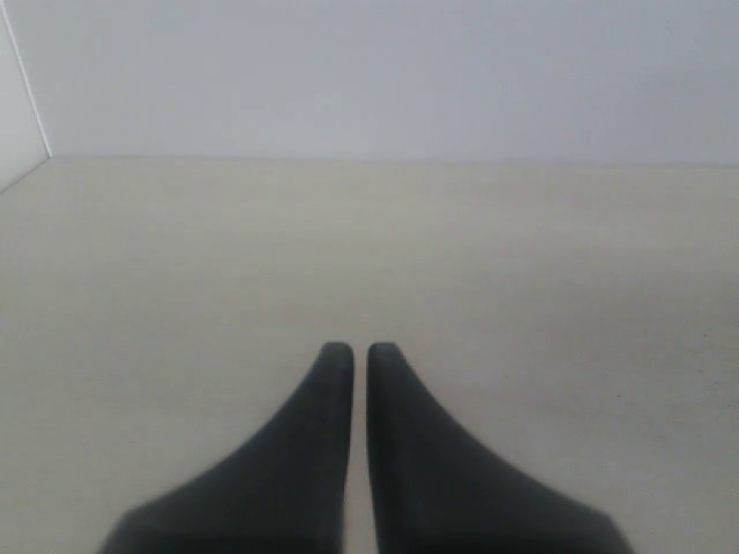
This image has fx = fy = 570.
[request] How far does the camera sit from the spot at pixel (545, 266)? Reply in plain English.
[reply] In this image, the depth of the spot at pixel (545, 266) is roughly 49.5 cm.
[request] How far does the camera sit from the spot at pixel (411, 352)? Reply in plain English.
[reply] In this image, the depth of the spot at pixel (411, 352) is roughly 40.6 cm.
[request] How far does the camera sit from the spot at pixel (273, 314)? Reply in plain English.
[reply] In this image, the depth of the spot at pixel (273, 314) is roughly 44.5 cm.
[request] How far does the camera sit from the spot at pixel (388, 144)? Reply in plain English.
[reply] In this image, the depth of the spot at pixel (388, 144) is roughly 68.2 cm.
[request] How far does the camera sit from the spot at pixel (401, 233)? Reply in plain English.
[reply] In this image, the depth of the spot at pixel (401, 233) is roughly 54.7 cm.
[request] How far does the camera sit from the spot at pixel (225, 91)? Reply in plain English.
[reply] In this image, the depth of the spot at pixel (225, 91) is roughly 66.3 cm.
